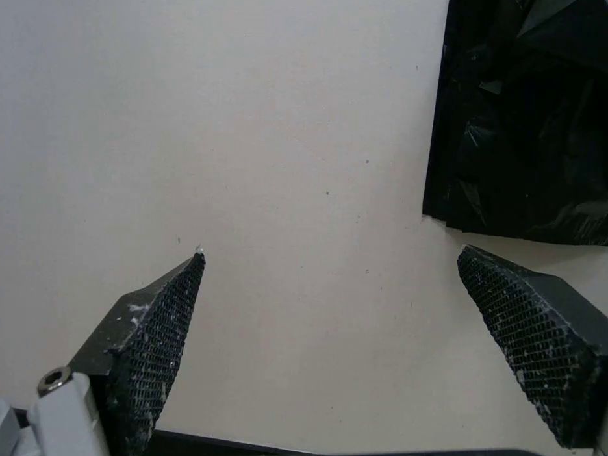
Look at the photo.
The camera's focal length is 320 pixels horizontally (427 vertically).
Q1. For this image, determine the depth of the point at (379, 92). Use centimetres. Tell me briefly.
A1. Looks like 48.9 cm.

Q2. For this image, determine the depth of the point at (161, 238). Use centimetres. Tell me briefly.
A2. Looks like 57.1 cm.

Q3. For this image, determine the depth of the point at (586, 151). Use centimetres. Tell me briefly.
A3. Looks like 40.9 cm.

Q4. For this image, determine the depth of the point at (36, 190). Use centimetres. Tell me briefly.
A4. Looks like 59.0 cm.

